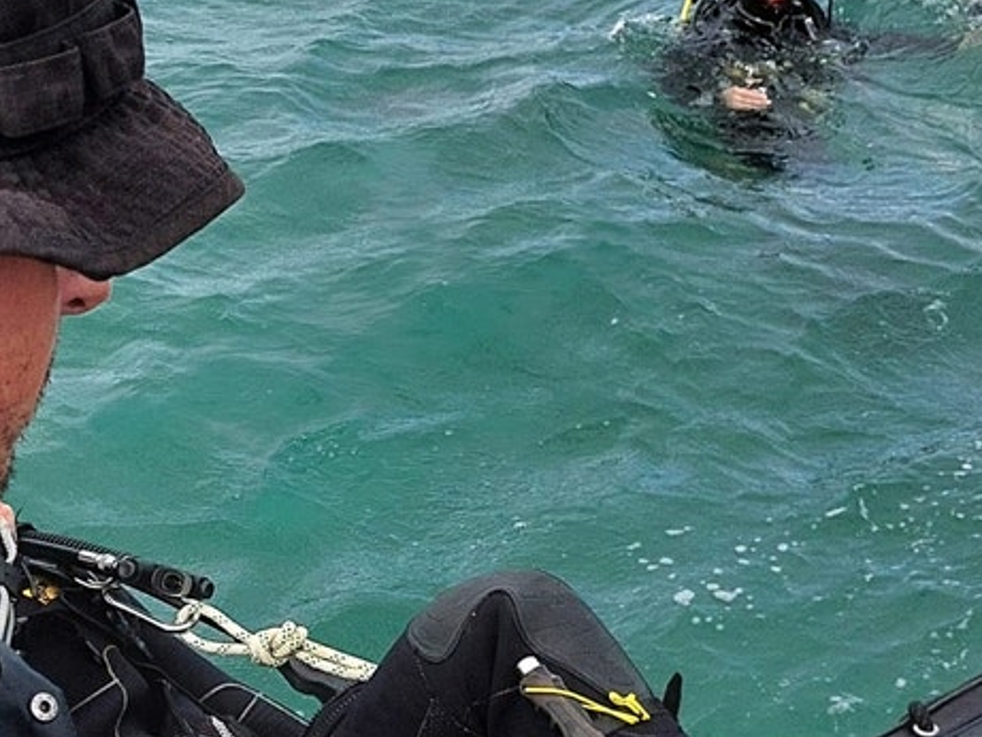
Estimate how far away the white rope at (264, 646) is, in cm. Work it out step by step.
Edge pixels: (179, 623), (375, 665)
Physical size ≈ 37.4 cm
Size in the image = √((375 − 179)² + (665 − 623)²) = 200 px
Focal length ≈ 1550 px
Distance = focal length × physical size / size in the image = 1550 × 37.4 / 200 = 289.9 cm
